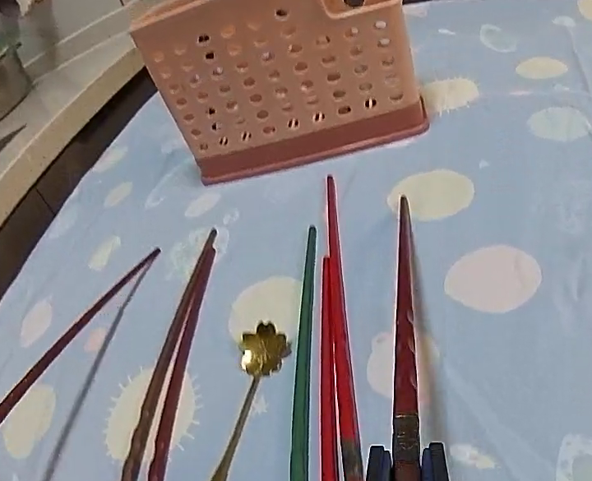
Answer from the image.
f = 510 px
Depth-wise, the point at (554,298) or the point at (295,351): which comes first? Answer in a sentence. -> Of the two, the point at (554,298) and the point at (295,351), the one nearest the camera is the point at (554,298).
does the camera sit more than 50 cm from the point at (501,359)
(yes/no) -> No.
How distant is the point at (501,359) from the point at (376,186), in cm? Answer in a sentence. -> Going straight from the point at (376,186) to the point at (501,359) covers 15.7 cm.
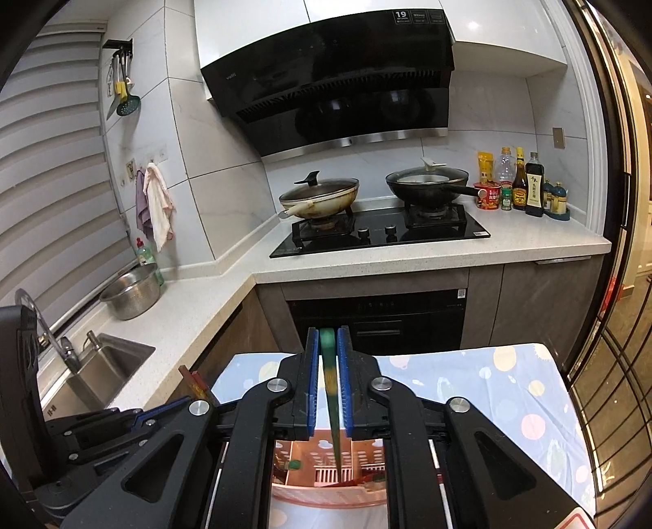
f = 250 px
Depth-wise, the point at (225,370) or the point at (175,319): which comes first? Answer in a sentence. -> Of the two, the point at (225,370) and the point at (175,319), the one nearest the camera is the point at (225,370).
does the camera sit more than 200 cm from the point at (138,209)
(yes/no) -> No.
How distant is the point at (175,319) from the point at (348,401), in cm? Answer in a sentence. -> Going straight from the point at (348,401) to the point at (175,319) covers 71.7 cm.
